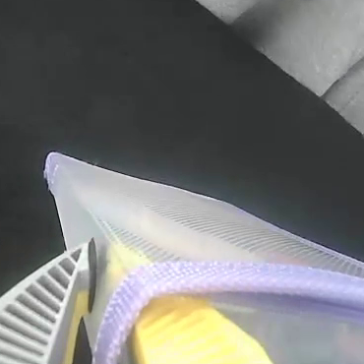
* **the spot at pixel (176, 124) depth (from camera):** 13.5 inches.
* **camera range to the spot at pixel (312, 109):** 15.6 inches.
* **the spot at pixel (75, 68) depth value:** 12.9 inches.
* **the spot at pixel (156, 274) observed depth:** 4.2 inches.
* **camera-nearest of the spot at pixel (146, 51) and the spot at pixel (67, 151):** The spot at pixel (67, 151).
* **lens-to-spot at pixel (30, 341) distance:** 3.6 inches.
